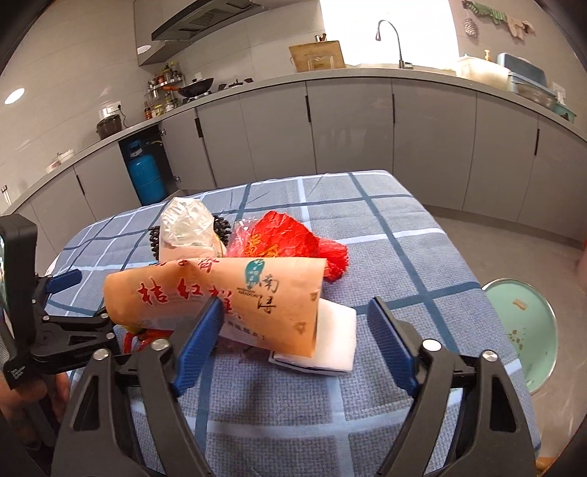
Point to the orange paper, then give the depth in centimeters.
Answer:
[220,290], 11.5 centimeters

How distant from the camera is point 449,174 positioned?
0.910m

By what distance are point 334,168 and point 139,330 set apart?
46.99 inches

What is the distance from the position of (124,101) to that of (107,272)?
220.8cm

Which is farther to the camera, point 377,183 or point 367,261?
point 377,183

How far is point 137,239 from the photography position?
36.3 centimetres

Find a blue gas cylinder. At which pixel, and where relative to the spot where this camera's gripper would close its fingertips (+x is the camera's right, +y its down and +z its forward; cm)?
(147, 176), offset (-121.1, -57.4, 140.3)

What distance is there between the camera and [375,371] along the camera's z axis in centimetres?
14.7

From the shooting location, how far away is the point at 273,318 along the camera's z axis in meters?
0.108

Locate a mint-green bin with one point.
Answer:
[528,327]

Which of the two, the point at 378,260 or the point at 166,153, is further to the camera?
the point at 166,153

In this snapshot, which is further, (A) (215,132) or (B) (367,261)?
(A) (215,132)

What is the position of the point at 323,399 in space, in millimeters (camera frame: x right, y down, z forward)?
(22, 116, 136)

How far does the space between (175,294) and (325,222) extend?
235mm

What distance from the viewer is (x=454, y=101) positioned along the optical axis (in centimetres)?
68.3

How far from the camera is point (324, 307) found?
0.164 m

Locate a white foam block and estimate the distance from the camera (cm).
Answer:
[330,341], 14.5 cm

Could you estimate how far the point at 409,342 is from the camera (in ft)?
0.241

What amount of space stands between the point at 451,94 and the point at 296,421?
119.0 cm

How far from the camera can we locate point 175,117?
1.347 meters

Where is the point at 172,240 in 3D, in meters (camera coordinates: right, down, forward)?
(-0.076, -0.001, 0.128)
